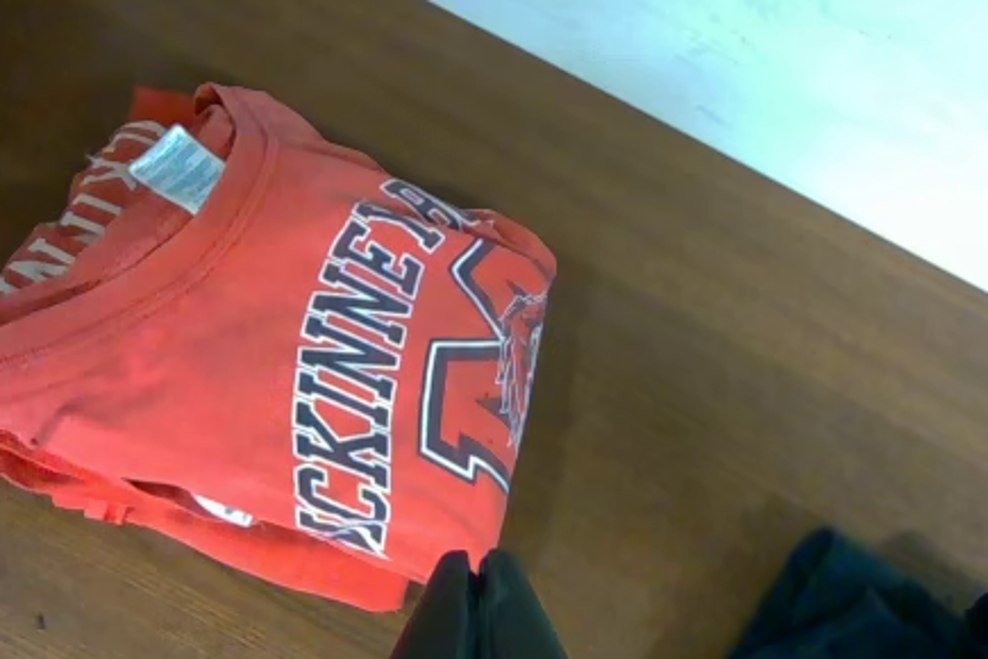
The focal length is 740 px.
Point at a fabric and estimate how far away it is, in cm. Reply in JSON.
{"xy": [244, 382], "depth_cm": 31.0}
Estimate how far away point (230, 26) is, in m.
0.509
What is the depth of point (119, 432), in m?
0.290
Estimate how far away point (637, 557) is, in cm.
40.6
